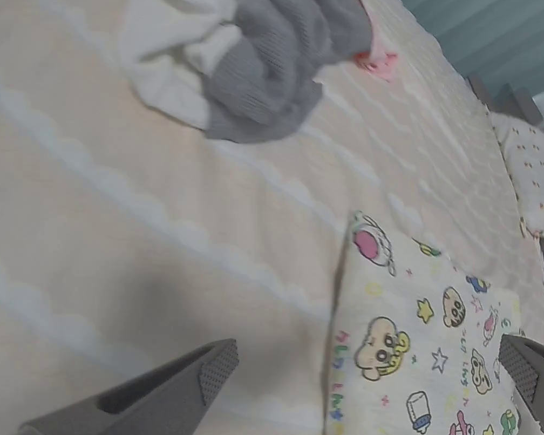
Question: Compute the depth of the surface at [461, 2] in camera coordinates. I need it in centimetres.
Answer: 90.5 centimetres

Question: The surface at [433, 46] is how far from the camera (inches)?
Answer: 33.0 inches

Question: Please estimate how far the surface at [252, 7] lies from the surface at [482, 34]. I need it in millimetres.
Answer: 1532 millimetres

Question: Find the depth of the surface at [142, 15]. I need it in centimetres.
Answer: 18.0 centimetres

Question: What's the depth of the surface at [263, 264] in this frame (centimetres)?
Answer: 19.5 centimetres

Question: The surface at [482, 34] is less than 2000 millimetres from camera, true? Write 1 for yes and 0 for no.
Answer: 1

